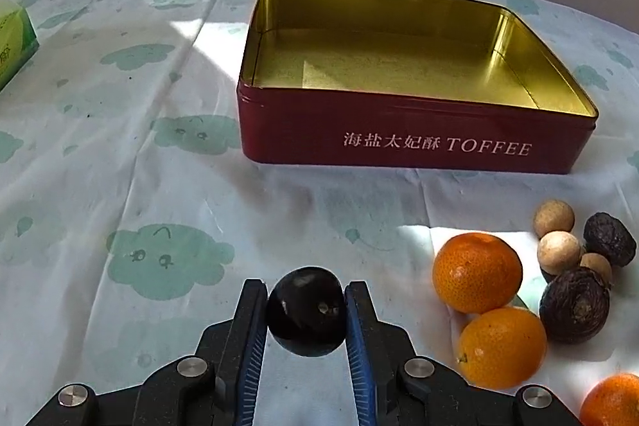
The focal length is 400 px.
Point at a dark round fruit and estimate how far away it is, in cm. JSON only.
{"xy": [306, 319], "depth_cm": 10.7}
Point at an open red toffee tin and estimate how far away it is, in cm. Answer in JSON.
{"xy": [417, 139], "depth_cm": 21.7}
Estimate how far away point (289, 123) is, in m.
0.210
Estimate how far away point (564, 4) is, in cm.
59.3
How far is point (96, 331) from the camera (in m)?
0.156
